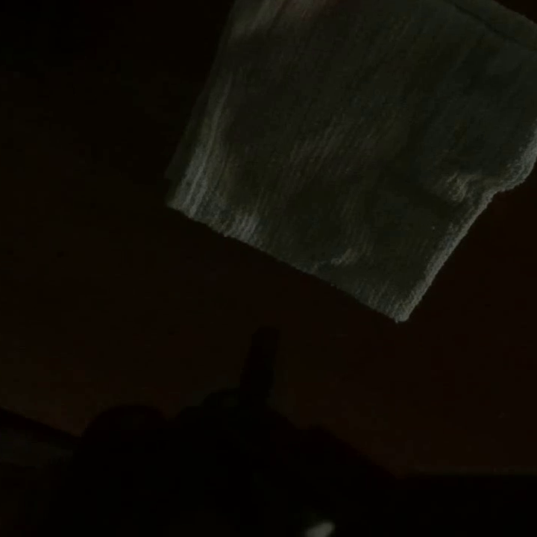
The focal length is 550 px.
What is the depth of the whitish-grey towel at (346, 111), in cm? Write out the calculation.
Physical size ≈ 17.9 cm
Opposite edges: (221, 49), (503, 189)
Size in pixels = √((503 - 221)² + (189 - 49)²) = 315 px
Distance from the camera = focal length · physical size / size in pixels = 550 · 17.9 / 315 = 31.3 cm
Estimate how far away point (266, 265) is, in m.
0.389
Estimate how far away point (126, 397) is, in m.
0.435
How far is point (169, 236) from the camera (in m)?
0.382
